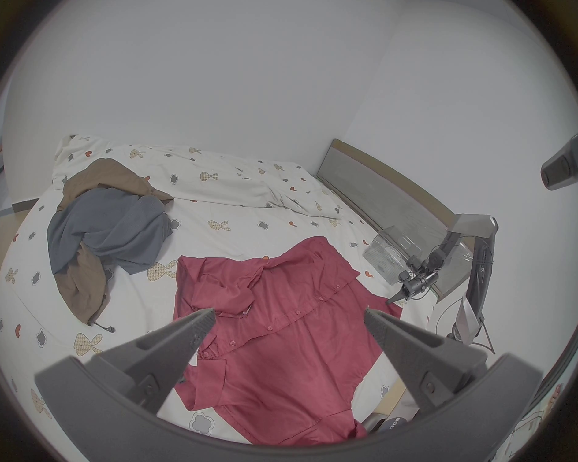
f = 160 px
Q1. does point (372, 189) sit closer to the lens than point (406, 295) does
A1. nope

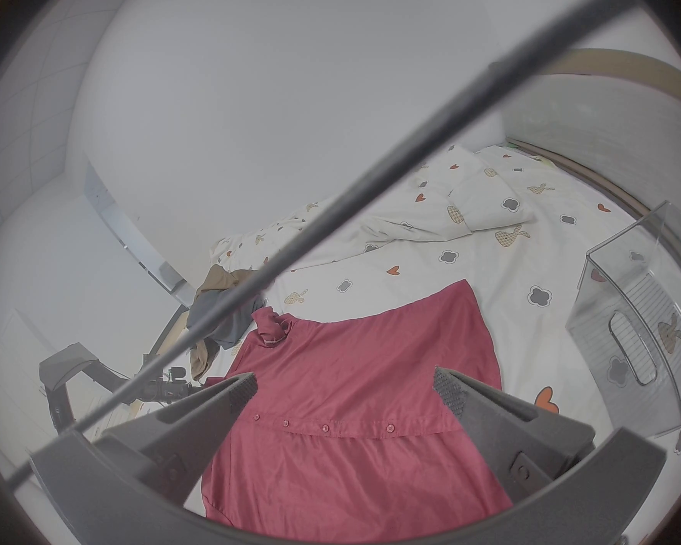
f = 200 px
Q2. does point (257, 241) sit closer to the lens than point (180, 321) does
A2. yep

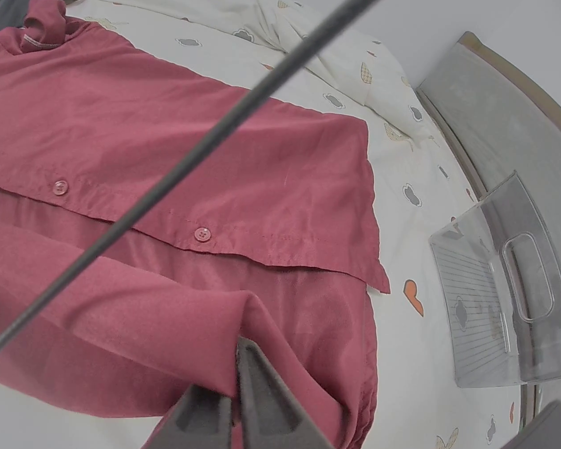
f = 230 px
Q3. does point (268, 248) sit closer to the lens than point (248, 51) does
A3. yep

